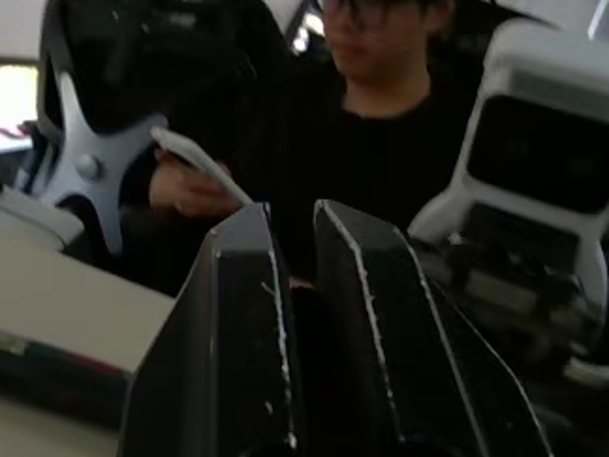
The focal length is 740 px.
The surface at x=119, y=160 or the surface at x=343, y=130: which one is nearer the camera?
the surface at x=343, y=130
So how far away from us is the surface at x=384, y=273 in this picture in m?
0.075 meters
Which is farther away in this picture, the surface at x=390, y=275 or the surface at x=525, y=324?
the surface at x=525, y=324
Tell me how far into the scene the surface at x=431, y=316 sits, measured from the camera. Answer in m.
0.071 meters
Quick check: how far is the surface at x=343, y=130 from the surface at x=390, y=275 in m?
0.996 meters
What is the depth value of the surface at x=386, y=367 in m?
0.065 meters
